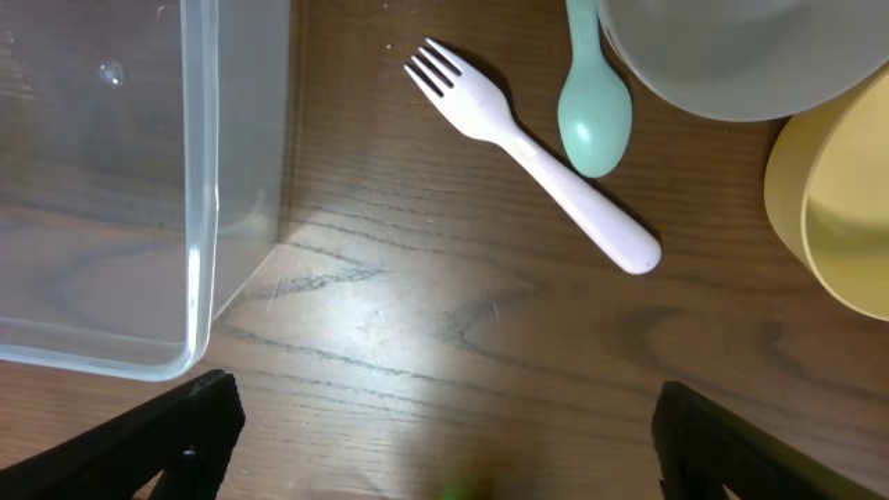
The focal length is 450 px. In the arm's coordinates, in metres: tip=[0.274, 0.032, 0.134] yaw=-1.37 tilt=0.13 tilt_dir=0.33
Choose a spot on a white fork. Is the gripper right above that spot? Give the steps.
White fork: pixel (470, 102)
Going straight down, the gripper lands at: (446, 230)
Offset right in the picture ≈ 0.010 m
Offset up in the picture ≈ 0.064 m
Picture right, in the arm's axes = (cos(yaw), sin(yaw)) = (cos(-1.37), sin(-1.37)) = (0.199, -0.980)
Picture up, in the arm's axes = (-sin(yaw), cos(yaw)) = (0.980, 0.199)
Move = offset right × picture right + offset up × picture up = 0.010 × (0.199, -0.980) + 0.064 × (0.980, 0.199) = (0.065, 0.003) m
New position = tip + move = (0.274, 0.032) + (0.065, 0.003) = (0.339, 0.035) m
Distance to move = √(0.065² + 0.003²) = 0.065 m
Lined up (within 0.02 m)? 0.065 ≥ 0.02, so no
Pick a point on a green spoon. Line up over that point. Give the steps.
Green spoon: pixel (593, 102)
Going straight down, the gripper lands at: (446, 230)
Offset right in the picture ≈ 0.066 m
Offset up in the picture ≈ 0.064 m
Picture right, in the arm's axes = (cos(yaw), sin(yaw)) = (cos(-1.37), sin(-1.37)) = (0.199, -0.980)
Picture up, in the arm's axes = (-sin(yaw), cos(yaw)) = (0.980, 0.199)
Move = offset right × picture right + offset up × picture up = 0.066 × (0.199, -0.980) + 0.064 × (0.980, 0.199) = (0.076, -0.052) m
New position = tip + move = (0.274, 0.032) + (0.076, -0.052) = (0.350, -0.020) m
Distance to move = √(0.076² + (-0.052)²) = 0.092 m
Lined up already (within 0.02 m)? 0.092 ≥ 0.02, so no
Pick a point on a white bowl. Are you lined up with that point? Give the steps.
White bowl: pixel (745, 60)
Going straight down, the gripper lands at: (446, 230)
Offset right in the picture ≈ 0.131 m
Offset up in the picture ≈ 0.083 m
Picture right, in the arm's axes = (cos(yaw), sin(yaw)) = (cos(-1.37), sin(-1.37)) = (0.199, -0.980)
Picture up, in the arm's axes = (-sin(yaw), cos(yaw)) = (0.980, 0.199)
Move = offset right × picture right + offset up × picture up = 0.131 × (0.199, -0.980) + 0.083 × (0.980, 0.199) = (0.107, -0.112) m
New position = tip + move = (0.274, 0.032) + (0.107, -0.112) = (0.381, -0.080) m
Distance to move = √(0.107² + (-0.112)²) = 0.155 m
Lined up (within 0.02 m)? 0.155 ≥ 0.02, so no
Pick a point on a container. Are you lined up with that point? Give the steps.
Container: pixel (143, 81)
Going straight down, the gripper lands at: (446, 230)
Offset right in the picture ≈ -0.148 m
Offset up in the picture ≈ 0.074 m
Picture right, in the arm's axes = (cos(yaw), sin(yaw)) = (cos(-1.37), sin(-1.37)) = (0.199, -0.980)
Picture up, in the arm's axes = (-sin(yaw), cos(yaw)) = (0.980, 0.199)
Move = offset right × picture right + offset up × picture up = -0.148 × (0.199, -0.980) + 0.074 × (0.980, 0.199) = (0.043, 0.160) m
New position = tip + move = (0.274, 0.032) + (0.043, 0.160) = (0.317, 0.192) m
Distance to move = √(0.043² + 0.160²) = 0.166 m
Lined up (within 0.02 m)? 0.166 ≥ 0.02, so no
